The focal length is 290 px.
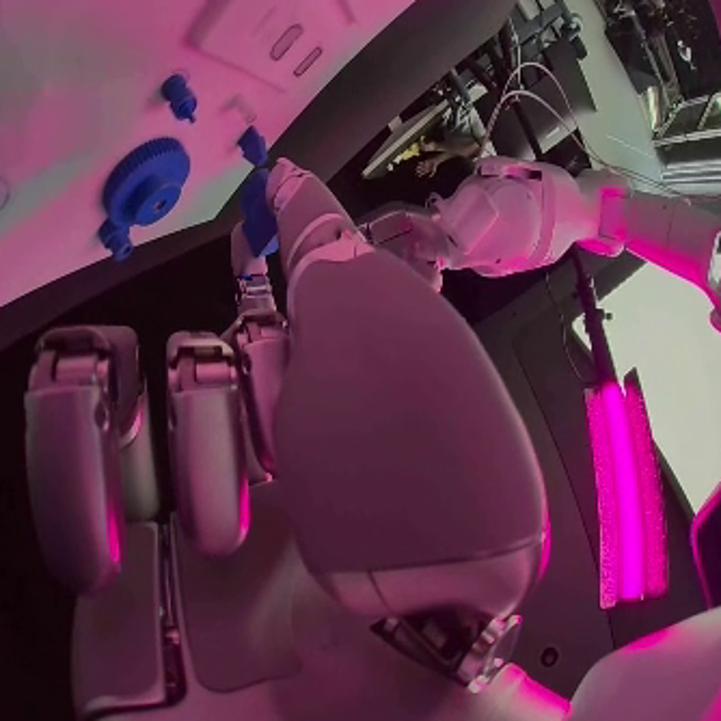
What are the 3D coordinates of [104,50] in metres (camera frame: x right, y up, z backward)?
(-0.090, 0.087, -0.051)

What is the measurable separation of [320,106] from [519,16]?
1353 millimetres

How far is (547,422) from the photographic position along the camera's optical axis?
5.154ft

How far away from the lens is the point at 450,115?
1237 millimetres

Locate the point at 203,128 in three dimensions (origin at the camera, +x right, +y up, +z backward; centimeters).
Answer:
(-10.0, 12.0, -14.5)

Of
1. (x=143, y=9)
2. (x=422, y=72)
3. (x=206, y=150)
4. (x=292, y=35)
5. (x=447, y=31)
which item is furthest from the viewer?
(x=422, y=72)

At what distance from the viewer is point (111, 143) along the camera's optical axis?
91 millimetres

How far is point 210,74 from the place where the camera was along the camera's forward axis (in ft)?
0.356

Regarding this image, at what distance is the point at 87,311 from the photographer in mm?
214

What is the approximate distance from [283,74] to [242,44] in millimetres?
57

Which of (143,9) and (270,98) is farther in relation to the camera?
(270,98)

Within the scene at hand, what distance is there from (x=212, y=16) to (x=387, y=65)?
0.889ft

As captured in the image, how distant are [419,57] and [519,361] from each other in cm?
203.1

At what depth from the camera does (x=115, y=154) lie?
9.9cm

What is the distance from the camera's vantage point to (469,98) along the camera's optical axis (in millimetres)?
1012

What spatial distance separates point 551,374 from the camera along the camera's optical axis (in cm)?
174.4

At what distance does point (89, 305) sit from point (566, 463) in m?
1.859

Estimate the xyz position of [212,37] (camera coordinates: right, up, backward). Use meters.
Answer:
(-0.062, 0.112, -0.082)

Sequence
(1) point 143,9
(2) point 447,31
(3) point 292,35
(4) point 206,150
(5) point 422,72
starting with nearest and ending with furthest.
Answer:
(1) point 143,9, (3) point 292,35, (4) point 206,150, (2) point 447,31, (5) point 422,72

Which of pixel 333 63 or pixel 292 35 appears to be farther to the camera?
pixel 333 63

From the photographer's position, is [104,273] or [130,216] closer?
[130,216]

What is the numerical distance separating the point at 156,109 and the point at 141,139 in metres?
0.019

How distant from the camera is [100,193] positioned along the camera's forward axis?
0.362 ft
